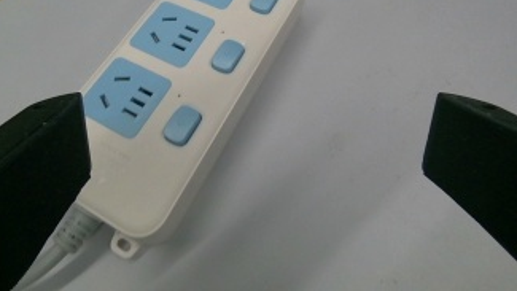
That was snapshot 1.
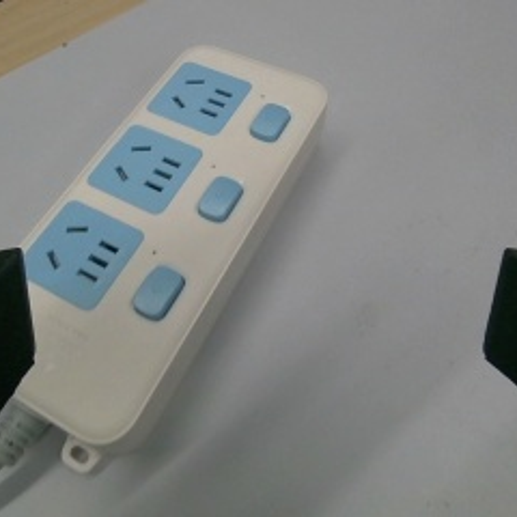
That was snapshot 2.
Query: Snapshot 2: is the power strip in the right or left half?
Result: Left
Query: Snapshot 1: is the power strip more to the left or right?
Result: Left
